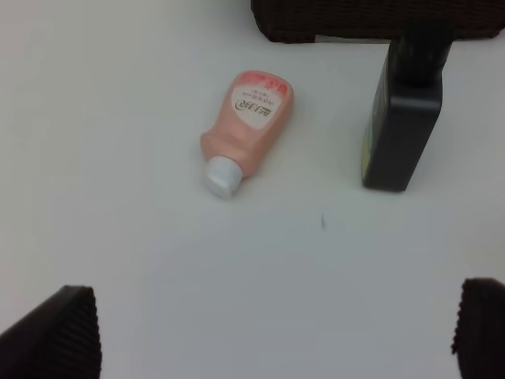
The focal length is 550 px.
How far is it, along the gripper's heading, from the fingertips to the upright dark green pump bottle at (402, 125)? A rough figure will do. Use a full sentence. -> Measured along the approach axis, the fingertips are short of the upright dark green pump bottle at (402, 125) by 238 millimetres.
Determine if the end effector, advanced 300 millimetres along its pointing direction, would still be short of the deeper dark brown basket at (385, 5). -> Yes.
Looking down the gripper's axis, how far ahead of the tips is the pink tube at (248, 129)? A rough figure will do. Use a full sentence. -> Measured along the approach axis, the fingertips are short of the pink tube at (248, 129) by 301 millimetres.
Are you pointing at the pink tube at (248, 129) closely enough that the miss is under 30 millimetres? -> No.
How far up or down in the gripper frame must the TCP shift to be aligned with the deeper dark brown basket at (385, 5)? A rough figure will do. Use a full sentence. -> Looking through the wrist camera, the vertical separation between the gripper's forward line and the deeper dark brown basket at (385, 5) is 13 millimetres up.
